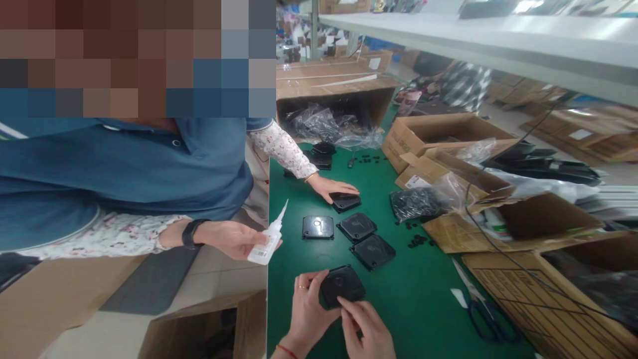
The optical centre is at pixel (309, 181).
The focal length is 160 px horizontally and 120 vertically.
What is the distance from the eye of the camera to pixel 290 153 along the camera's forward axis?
44.5 centimetres

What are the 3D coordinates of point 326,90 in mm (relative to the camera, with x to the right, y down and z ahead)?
(68, -481, 629)

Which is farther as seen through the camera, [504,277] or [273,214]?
[273,214]

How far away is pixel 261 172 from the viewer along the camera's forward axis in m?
1.322

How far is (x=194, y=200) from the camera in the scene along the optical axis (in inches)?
14.94

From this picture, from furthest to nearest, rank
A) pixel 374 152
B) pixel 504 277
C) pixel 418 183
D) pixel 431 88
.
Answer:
pixel 431 88, pixel 374 152, pixel 418 183, pixel 504 277

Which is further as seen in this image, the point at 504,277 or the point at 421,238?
the point at 421,238

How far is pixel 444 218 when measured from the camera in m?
0.390

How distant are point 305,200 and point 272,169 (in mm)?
231

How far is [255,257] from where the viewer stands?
24.8cm

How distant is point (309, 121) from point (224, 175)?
0.561m

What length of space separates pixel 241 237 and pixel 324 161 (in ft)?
1.630

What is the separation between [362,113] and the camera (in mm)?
889

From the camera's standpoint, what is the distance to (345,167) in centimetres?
68.4

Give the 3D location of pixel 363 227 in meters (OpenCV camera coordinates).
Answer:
(0.156, 0.174, 0.452)

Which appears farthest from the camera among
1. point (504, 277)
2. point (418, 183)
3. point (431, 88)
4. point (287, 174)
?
point (431, 88)

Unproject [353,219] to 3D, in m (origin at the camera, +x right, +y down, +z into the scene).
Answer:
(0.132, 0.147, 0.466)

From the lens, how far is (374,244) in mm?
420

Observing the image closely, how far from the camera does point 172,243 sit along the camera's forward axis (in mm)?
277

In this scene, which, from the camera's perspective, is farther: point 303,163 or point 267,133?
point 303,163

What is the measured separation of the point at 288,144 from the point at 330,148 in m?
0.336

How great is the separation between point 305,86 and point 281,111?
21.8 cm

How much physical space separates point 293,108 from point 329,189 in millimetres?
667
